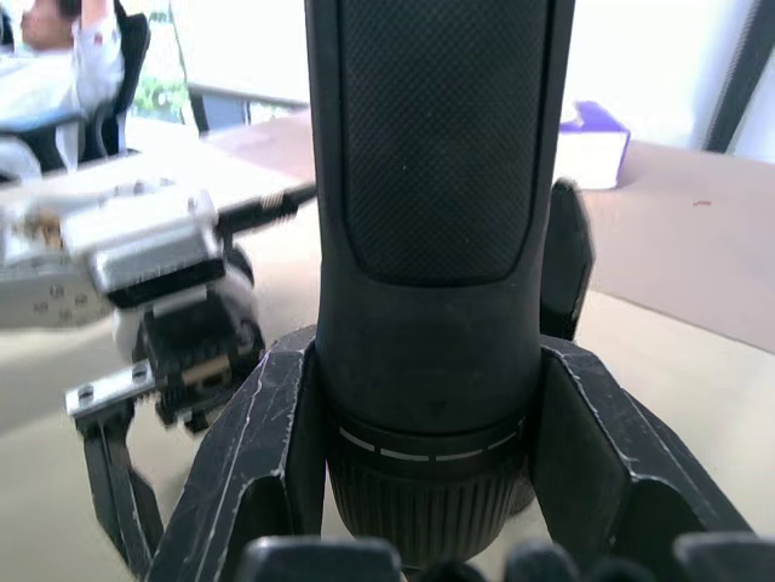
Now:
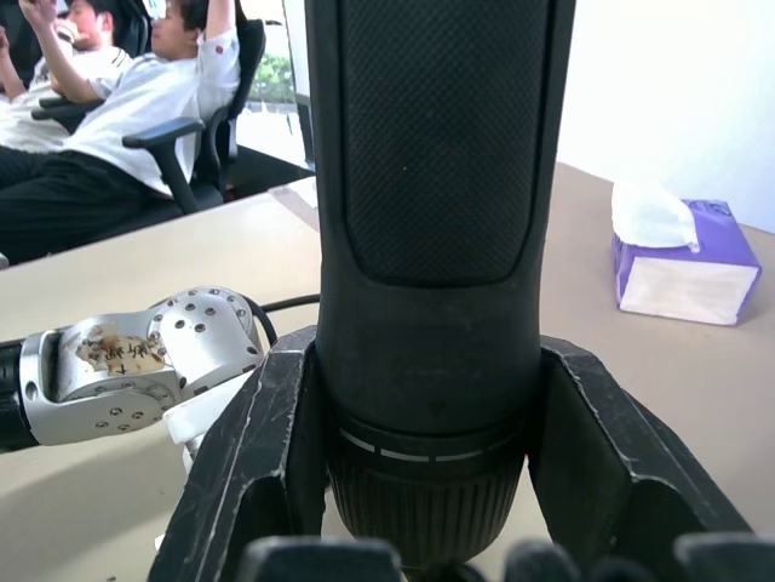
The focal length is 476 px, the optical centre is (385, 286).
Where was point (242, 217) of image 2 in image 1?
[158, 159]
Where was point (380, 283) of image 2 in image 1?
on the gripper
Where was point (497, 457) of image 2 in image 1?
on the gripper
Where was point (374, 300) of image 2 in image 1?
on the gripper
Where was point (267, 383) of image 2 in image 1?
on the gripper
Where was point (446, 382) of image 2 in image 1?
on the gripper
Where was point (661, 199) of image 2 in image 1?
hidden
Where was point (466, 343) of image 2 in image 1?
on the gripper
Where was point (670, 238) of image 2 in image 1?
hidden
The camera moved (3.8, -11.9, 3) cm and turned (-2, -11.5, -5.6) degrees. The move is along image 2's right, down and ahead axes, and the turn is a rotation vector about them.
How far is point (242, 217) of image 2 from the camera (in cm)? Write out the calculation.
Same point in image 1: (158, 159)
Lens distortion: small
Without the rotation = (158, 159) rotated by (2, 11.5, 5.6) degrees = (278, 134)
Disparity in y = 134 - 217 = -83 px
Pixels from centre = 134 - 286 = -152 px
Depth = (focal length · move down - pixels from centre · move ahead) / disparity = (476 · (-11.9) - (-152) · 3) / (-83) = (-5664.4 - (-456)) / (-83) = -5208.4 / (-83) = 62.8 cm
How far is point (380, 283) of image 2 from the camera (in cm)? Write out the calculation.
Same point in image 1: it moves with the camera, so can't triangulate
Estimated depth ≈ 6.4 cm
